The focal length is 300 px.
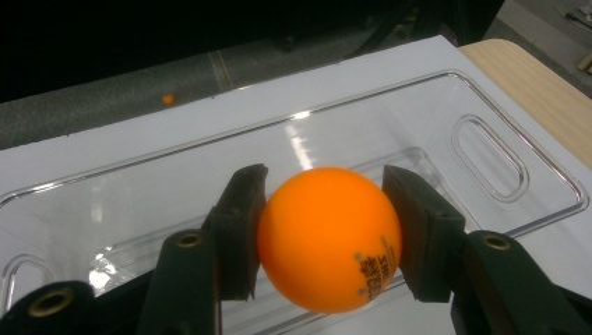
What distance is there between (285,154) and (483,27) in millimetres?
1213

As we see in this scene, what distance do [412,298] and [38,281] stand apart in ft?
0.66

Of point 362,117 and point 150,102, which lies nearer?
point 362,117

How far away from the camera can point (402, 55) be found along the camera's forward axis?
30.8 centimetres

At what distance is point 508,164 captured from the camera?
23.0 centimetres

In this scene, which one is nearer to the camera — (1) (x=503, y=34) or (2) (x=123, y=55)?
(2) (x=123, y=55)

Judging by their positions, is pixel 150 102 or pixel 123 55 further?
pixel 150 102

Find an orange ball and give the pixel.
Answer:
[328, 236]

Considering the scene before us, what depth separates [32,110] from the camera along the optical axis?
3.775 feet

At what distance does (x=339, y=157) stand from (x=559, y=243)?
15.4 centimetres

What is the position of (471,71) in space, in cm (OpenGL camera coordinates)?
(17.2, 9.4, -29.5)

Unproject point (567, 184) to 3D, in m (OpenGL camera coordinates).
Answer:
(0.126, -0.008, -0.140)

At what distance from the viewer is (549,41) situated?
1420 mm

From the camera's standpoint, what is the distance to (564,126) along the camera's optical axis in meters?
0.28

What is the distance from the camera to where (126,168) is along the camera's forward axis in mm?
152

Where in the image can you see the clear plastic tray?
(447, 103)

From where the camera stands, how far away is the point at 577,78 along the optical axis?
4.183 ft

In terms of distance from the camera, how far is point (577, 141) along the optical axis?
0.871 feet

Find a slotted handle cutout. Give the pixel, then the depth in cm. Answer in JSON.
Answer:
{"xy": [489, 158], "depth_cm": 23.2}

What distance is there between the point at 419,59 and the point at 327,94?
0.11m
